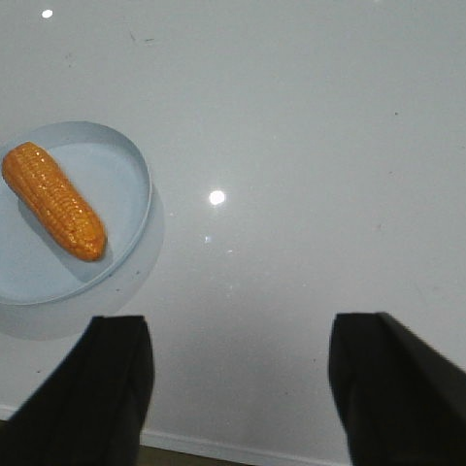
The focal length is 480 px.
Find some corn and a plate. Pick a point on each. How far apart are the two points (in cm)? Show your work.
Corn: at (30, 170), depth ≈ 40.7 cm
Plate: at (2, 254), depth ≈ 42.0 cm
Difference in the image plane ≈ 7.8 cm
Depth difference = 42.0 − 40.7 = 1.3 cm
Total distance = √(difference in the image plane² + depth difference²) = √(7.8² + 1.3²) = 7.9 cm
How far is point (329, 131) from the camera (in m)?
0.435
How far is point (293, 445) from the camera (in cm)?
31.8
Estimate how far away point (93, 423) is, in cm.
7.8
